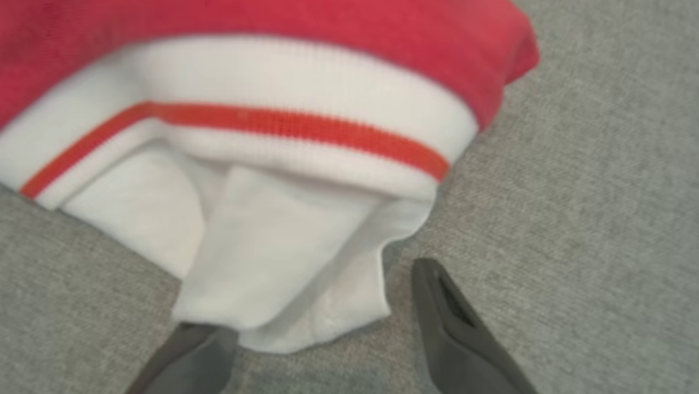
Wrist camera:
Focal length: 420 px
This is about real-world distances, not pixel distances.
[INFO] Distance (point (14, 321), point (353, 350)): 8.1 centimetres.
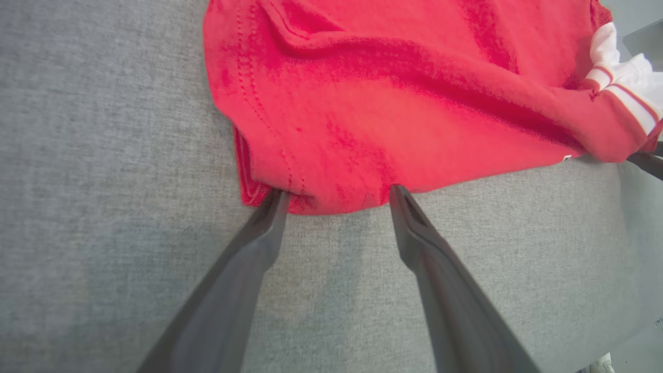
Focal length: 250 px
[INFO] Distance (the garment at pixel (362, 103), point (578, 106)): 15.3 centimetres.
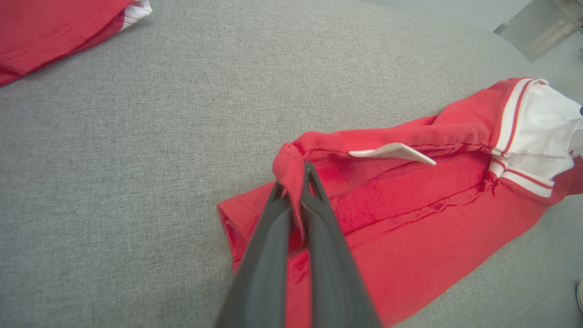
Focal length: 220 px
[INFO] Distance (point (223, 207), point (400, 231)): 14.4 centimetres.
